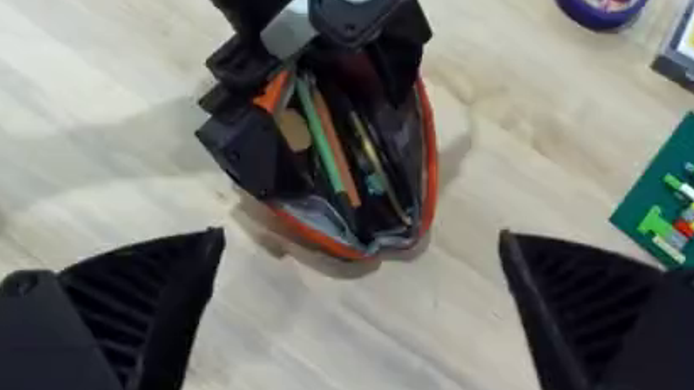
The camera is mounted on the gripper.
quick q: point (17, 215) under 0.2 meters from the cam? True or false?
=> False.
quick q: point (218, 370) under 0.7 meters from the cam? True or false?
=> True.
quick q: the bag @ (333, 237) under 1 meter from the cam? True or false?
=> True.
quick q: point (353, 274) under 0.3 meters from the cam? True or false?
=> False.
quick q: point (168, 29) under 1 meter from the cam? True or false?
=> True.
quick q: point (211, 368) under 0.6 meters from the cam? True or false?
=> True.
What's the 3D distance point (353, 274) to point (218, 370)?
=> 0.132 meters.
